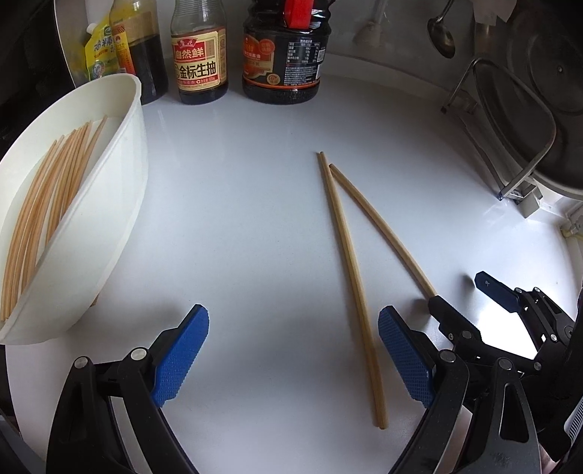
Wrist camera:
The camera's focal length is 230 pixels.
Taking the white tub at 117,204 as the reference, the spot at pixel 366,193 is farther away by 8.3 cm.
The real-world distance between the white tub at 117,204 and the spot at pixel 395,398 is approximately 22.7 cm.
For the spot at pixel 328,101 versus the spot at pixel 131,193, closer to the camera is the spot at pixel 131,193.
